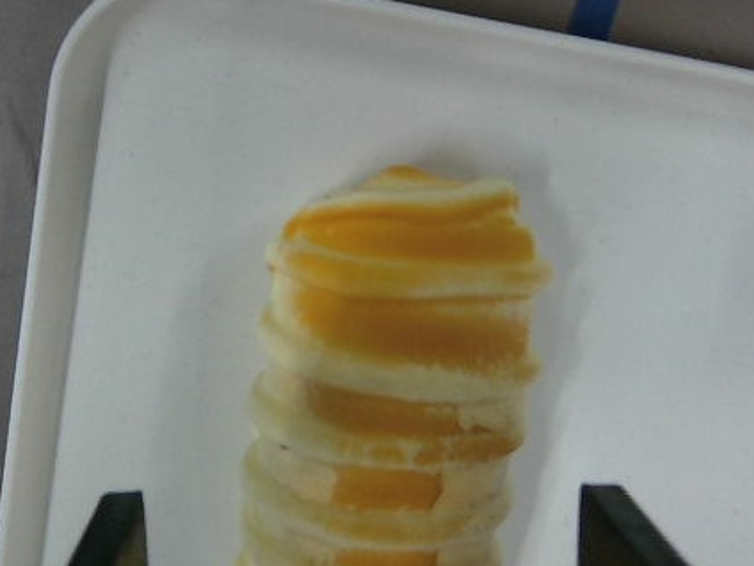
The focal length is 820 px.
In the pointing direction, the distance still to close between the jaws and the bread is 14 mm.
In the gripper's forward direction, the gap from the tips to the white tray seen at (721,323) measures 54 mm.
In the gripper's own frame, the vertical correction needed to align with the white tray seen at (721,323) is 27 mm up.
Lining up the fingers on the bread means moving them 8 mm to the right and 24 mm up.
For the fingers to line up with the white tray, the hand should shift 97 mm to the right.
